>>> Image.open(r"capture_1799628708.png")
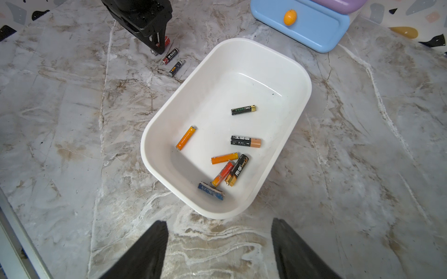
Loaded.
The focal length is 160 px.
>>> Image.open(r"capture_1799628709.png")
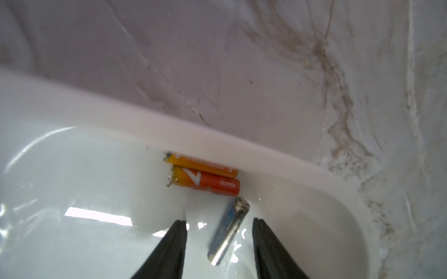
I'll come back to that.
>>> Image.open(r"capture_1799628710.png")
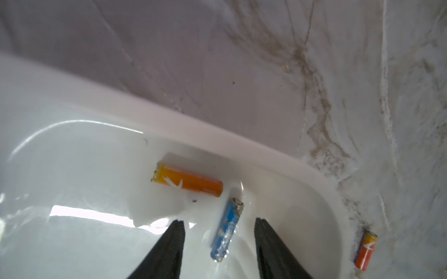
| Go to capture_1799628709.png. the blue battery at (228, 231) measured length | 1.9 in |
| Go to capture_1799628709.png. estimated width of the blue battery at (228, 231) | 0.5 in |
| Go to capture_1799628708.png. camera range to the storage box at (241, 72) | 12.2 in |
